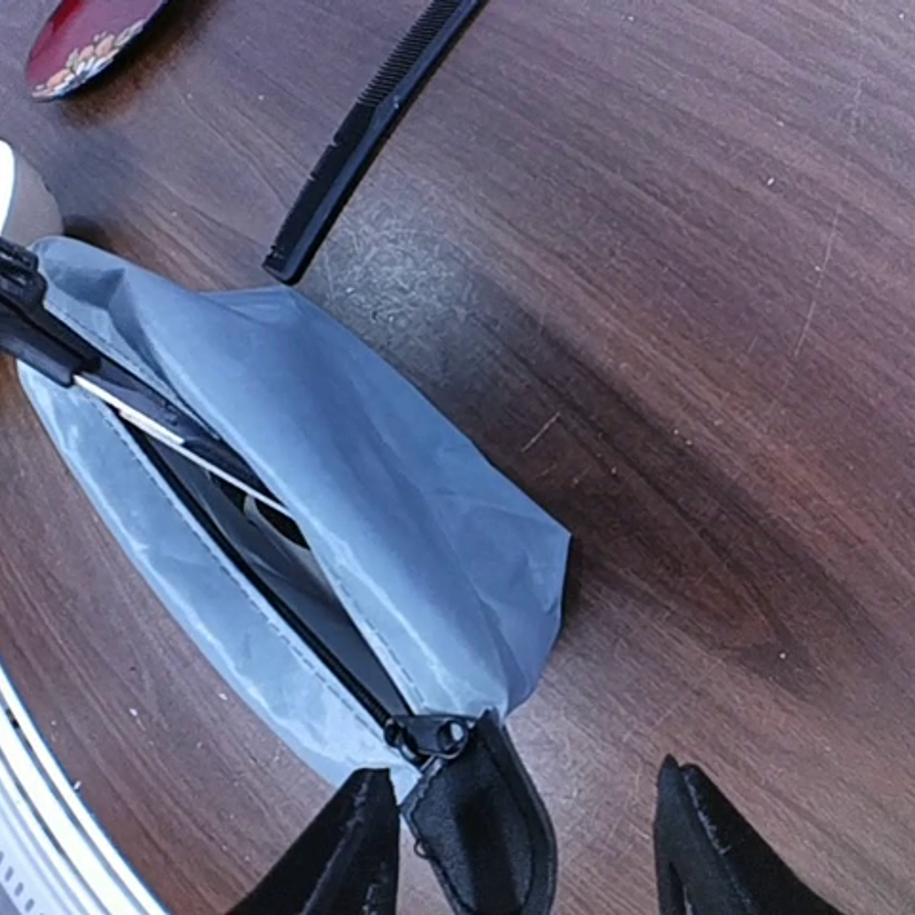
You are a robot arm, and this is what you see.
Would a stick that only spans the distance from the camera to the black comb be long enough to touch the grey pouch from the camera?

yes

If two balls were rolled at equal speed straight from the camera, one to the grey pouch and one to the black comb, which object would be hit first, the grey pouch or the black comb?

the grey pouch

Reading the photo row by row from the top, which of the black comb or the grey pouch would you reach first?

the black comb

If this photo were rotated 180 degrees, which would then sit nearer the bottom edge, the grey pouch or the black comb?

the black comb

